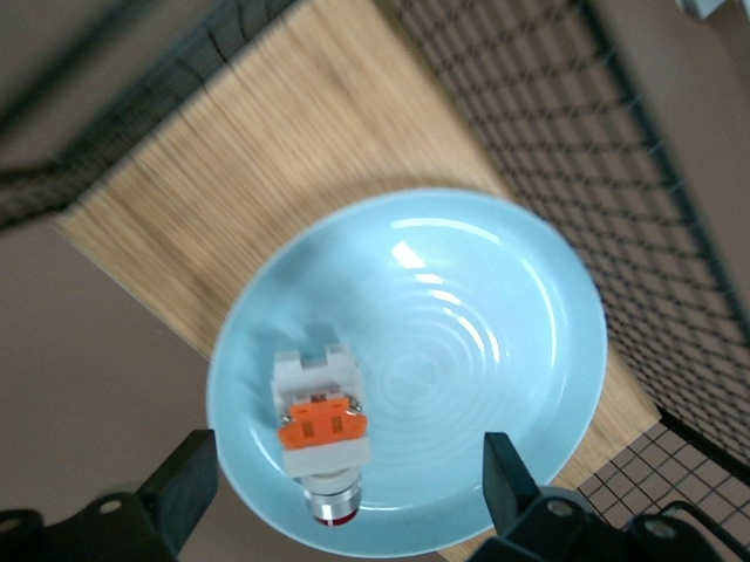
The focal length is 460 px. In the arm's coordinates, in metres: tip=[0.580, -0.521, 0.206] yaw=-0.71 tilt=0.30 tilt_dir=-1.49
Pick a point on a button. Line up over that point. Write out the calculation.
Button: at (320, 427)
Spot straight below the gripper: (344, 436)
Error right in the picture ≈ -0.009 m
Error up in the picture ≈ 0.006 m
Picture right, in the arm's axes = (cos(yaw), sin(yaw)) = (cos(-0.71), sin(-0.71)) = (0.758, -0.652)
Picture up, in the arm's axes = (-sin(yaw), cos(yaw)) = (0.652, 0.758)
Move = error right × picture right + error up × picture up = -0.009 × (0.758, -0.652) + 0.006 × (0.652, 0.758) = (-0.003, 0.010) m
Target = tip + move = (0.580, -0.521) + (-0.003, 0.010) = (0.577, -0.511) m
Distance to move = √((-0.003)² + 0.010²) = 0.010 m
Lined up to begin with (within 0.02 m)? 0.010 < 0.02, so yes
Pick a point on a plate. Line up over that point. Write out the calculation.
Plate: at (469, 340)
Spot straight below the gripper: (344, 436)
Error right in the picture ≈ 0.066 m
Error up in the picture ≈ 0.018 m
Picture right, in the arm's axes = (cos(yaw), sin(yaw)) = (cos(-0.71), sin(-0.71)) = (0.758, -0.652)
Picture up, in the arm's axes = (-sin(yaw), cos(yaw)) = (0.652, 0.758)
Move = error right × picture right + error up × picture up = 0.066 × (0.758, -0.652) + 0.018 × (0.652, 0.758) = (0.062, -0.029) m
Target = tip + move = (0.580, -0.521) + (0.062, -0.029) = (0.642, -0.550) m
Distance to move = √(0.062² + (-0.029)²) = 0.068 m
Lined up to begin with (within 0.02 m)? 0.068 ≥ 0.02, so no
